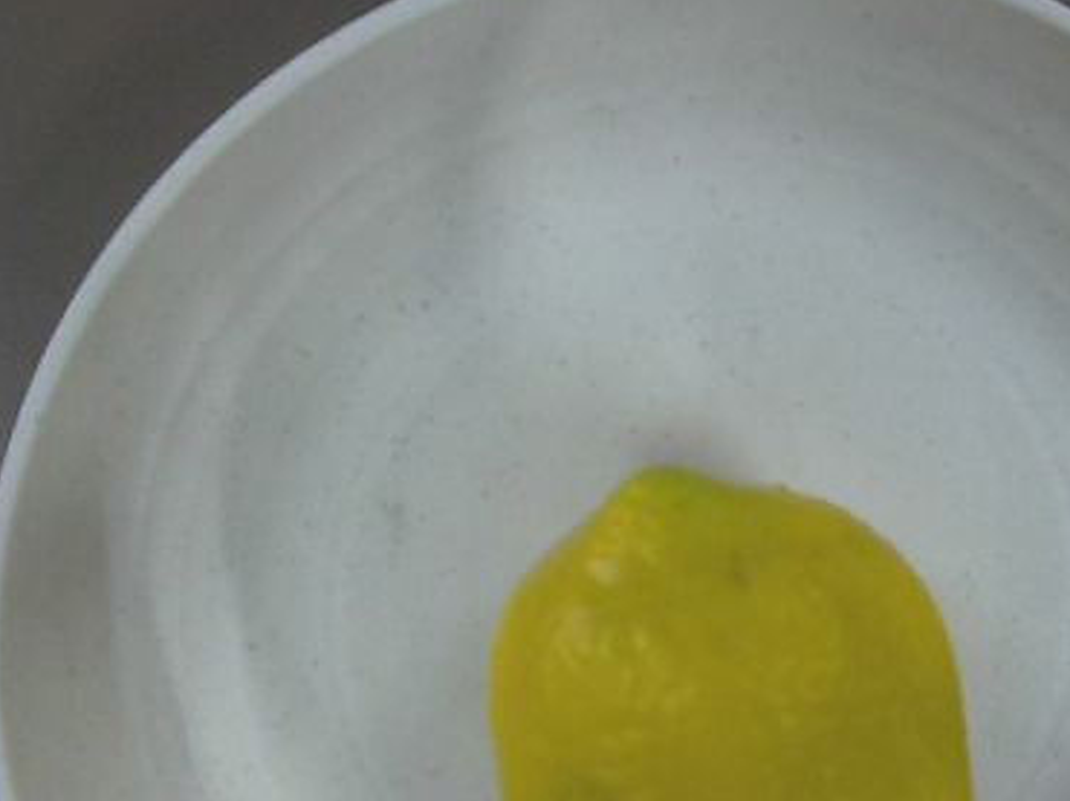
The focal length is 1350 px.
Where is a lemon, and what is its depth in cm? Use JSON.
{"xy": [733, 741], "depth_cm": 14.6}
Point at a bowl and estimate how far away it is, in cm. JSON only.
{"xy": [816, 212], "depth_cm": 19.7}
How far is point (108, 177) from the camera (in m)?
0.189
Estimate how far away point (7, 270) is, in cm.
19.0
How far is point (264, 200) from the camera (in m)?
0.176
